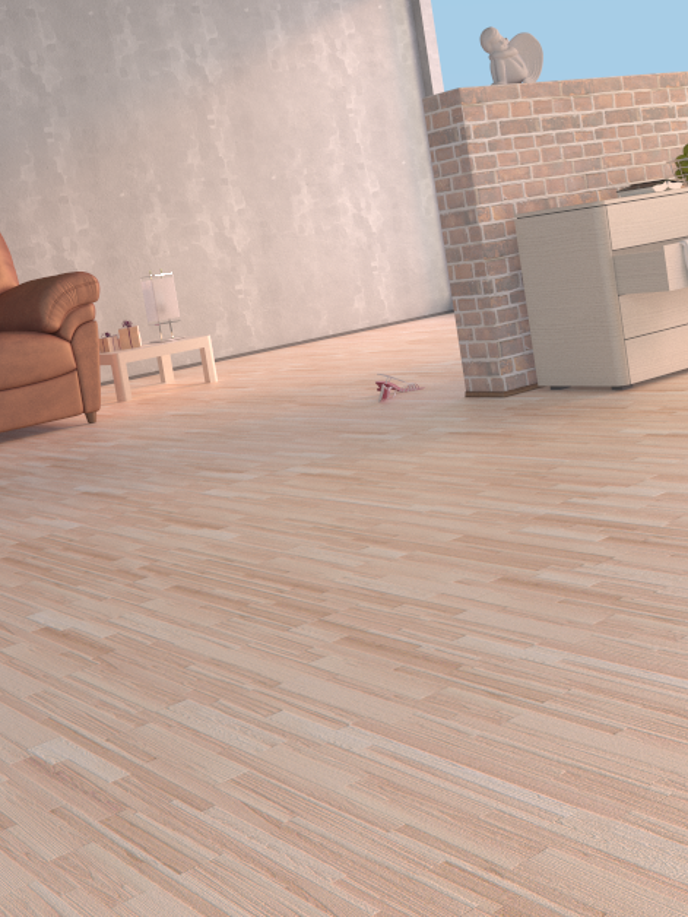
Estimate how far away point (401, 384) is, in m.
5.00
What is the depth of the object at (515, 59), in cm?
460.0
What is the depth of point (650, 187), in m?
4.46
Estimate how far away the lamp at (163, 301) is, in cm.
670.2
